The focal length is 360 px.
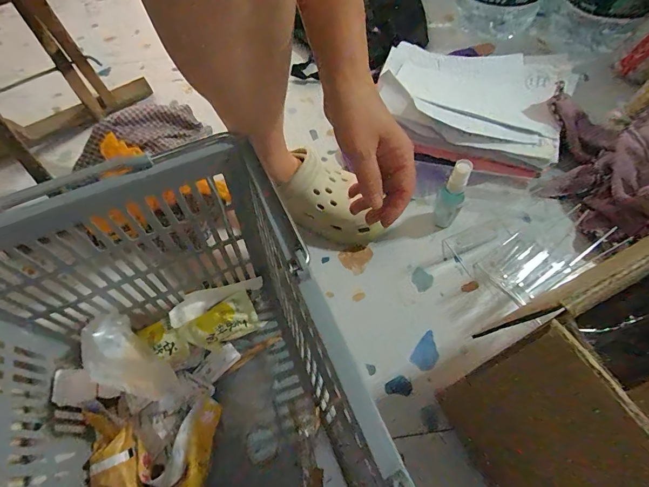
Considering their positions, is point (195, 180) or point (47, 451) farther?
point (195, 180)

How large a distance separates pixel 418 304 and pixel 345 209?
0.16m

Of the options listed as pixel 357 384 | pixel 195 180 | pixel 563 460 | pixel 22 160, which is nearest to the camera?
pixel 357 384

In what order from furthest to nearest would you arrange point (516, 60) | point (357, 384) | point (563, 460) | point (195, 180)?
point (516, 60) → point (195, 180) → point (563, 460) → point (357, 384)

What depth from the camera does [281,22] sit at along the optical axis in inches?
11.76

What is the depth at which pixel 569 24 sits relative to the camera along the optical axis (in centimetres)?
65.1

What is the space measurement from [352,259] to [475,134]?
0.897 ft

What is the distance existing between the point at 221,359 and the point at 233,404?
2.12 inches

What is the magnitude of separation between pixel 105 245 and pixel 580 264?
61.1 centimetres

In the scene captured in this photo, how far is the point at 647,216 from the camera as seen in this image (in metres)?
0.46

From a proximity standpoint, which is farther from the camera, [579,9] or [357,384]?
[579,9]

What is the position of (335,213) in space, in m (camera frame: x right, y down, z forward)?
(0.015, -0.041, 0.489)

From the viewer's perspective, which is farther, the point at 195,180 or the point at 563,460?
the point at 195,180

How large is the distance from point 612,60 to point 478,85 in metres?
0.24

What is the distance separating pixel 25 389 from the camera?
0.35 meters

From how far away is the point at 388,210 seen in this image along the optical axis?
1.146 ft

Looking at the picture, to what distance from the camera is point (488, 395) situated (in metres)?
0.38

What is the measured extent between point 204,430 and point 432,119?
53.2cm

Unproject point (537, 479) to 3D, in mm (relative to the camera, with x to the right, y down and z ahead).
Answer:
(205, 226, 342)

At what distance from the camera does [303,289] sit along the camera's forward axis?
24.2cm

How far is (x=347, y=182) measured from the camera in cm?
51.9

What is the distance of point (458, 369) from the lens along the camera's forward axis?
1.400 ft

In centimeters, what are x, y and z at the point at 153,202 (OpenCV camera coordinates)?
(-21.5, -5.1, 44.6)
